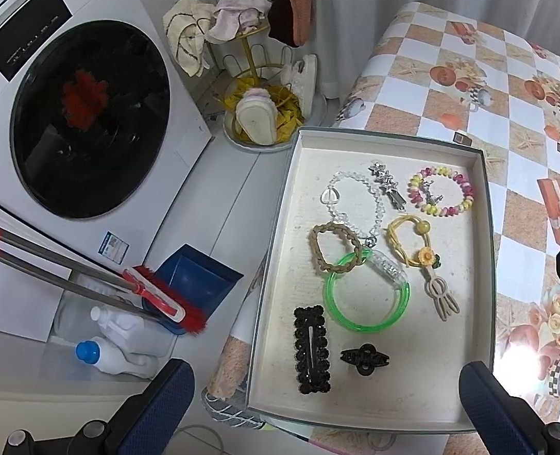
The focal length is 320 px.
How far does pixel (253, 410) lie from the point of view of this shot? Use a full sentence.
Looking through the camera, pixel (253, 410) is about 23.6 cm away.
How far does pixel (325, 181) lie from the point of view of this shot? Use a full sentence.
Looking through the camera, pixel (325, 181) is about 34.8 cm away.
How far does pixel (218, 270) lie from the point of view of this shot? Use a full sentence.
Looking through the camera, pixel (218, 270) is about 95.8 cm away.
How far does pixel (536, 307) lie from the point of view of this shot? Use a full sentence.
Looking through the camera, pixel (536, 307) is about 24.7 cm away.
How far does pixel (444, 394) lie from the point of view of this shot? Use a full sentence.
Looking through the camera, pixel (444, 394) is about 23.5 cm away.
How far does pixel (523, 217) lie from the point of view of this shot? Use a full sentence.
Looking through the camera, pixel (523, 217) is about 29.2 cm away.
